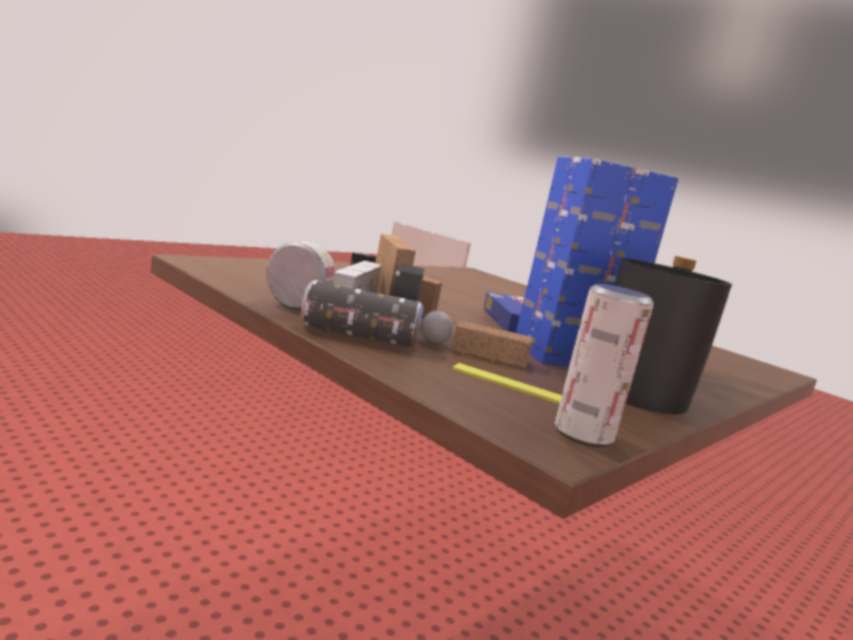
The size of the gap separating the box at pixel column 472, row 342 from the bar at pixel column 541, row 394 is 57mm.
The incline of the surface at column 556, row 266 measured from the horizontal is 90°.
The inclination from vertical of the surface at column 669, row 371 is 3°.
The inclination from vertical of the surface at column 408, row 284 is 0°.
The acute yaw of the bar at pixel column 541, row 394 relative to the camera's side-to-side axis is 24°.
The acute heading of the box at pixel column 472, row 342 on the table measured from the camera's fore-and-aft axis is 81°.
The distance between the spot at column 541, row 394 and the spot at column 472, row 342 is 128mm.
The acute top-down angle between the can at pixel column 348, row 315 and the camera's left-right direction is 4°.
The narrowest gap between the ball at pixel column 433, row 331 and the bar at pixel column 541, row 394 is 65mm.
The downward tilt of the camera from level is 13°.
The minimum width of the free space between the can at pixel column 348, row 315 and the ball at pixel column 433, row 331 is 6mm.
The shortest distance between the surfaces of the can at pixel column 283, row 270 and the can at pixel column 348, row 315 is 16mm.
